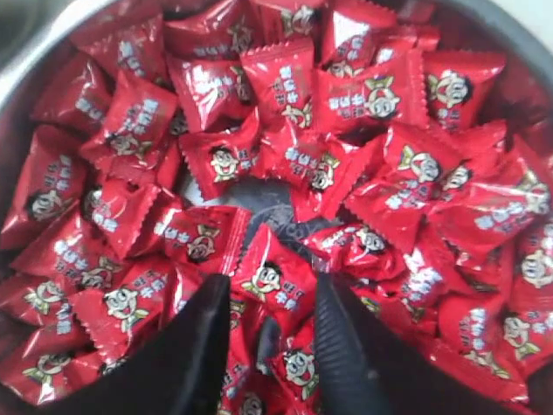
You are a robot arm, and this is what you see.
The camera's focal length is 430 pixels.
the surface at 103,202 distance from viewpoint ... 16.1cm
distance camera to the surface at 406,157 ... 15.2cm
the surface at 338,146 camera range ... 15.9cm
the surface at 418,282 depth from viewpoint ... 15.3cm
